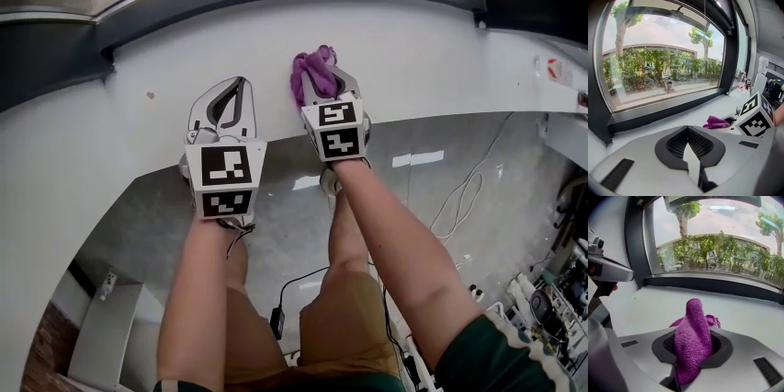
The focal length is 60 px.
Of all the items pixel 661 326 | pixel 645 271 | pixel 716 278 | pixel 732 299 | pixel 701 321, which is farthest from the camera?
pixel 645 271

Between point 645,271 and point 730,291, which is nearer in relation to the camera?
point 730,291

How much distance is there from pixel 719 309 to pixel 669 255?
366 millimetres

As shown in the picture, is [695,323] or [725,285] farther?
[725,285]

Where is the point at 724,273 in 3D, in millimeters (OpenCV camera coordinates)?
(171, -96, 217)

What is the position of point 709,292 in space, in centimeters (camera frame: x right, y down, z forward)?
(8.9, -0.5, 20.3)

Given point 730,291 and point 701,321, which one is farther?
point 730,291

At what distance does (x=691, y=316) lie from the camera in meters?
0.085

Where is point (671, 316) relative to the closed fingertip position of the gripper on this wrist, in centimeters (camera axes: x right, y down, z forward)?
(-4.8, 0.4, 4.5)

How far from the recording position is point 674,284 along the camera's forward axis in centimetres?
26.3

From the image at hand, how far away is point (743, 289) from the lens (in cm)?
14.2

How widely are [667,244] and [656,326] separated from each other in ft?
1.279

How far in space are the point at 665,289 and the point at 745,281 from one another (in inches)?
13.46

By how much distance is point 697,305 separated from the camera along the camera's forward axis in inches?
3.70

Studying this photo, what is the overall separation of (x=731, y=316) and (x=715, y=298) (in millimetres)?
76

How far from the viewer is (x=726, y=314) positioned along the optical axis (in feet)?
0.402

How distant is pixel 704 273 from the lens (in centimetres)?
23.8

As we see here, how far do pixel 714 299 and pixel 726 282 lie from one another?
72 mm

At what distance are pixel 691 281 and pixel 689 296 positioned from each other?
0.059m

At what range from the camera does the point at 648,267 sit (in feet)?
1.171

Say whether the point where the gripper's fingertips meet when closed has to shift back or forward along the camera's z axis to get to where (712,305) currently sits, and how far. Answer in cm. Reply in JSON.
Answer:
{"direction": "forward", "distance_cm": 4.8}

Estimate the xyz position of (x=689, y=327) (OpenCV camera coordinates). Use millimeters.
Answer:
(4, 47, 73)

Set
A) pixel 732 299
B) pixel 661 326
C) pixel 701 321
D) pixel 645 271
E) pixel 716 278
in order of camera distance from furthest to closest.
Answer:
pixel 645 271, pixel 716 278, pixel 732 299, pixel 661 326, pixel 701 321

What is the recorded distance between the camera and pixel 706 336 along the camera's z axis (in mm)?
54

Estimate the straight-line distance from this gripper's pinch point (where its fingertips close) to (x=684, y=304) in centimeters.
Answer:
7.8

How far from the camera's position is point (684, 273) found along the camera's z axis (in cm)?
28.2

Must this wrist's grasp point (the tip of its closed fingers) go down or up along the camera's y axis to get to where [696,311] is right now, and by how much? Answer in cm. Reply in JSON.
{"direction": "up", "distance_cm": 2.9}
